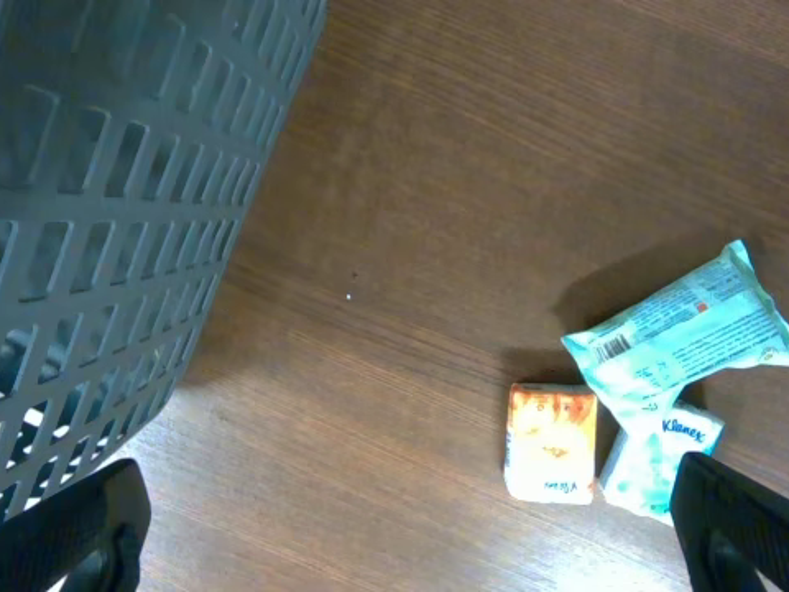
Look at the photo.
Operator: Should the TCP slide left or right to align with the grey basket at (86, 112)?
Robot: Left
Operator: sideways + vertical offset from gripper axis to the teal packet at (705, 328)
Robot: 18 centimetres to the right, 8 centimetres down
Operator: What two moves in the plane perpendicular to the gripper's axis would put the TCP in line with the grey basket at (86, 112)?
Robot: 10 centimetres to the left, 5 centimetres up
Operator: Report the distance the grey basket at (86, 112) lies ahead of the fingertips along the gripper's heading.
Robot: Roughly 10 centimetres
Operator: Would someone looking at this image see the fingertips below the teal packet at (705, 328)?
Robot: Yes
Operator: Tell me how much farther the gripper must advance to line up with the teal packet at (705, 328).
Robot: Roughly 21 centimetres
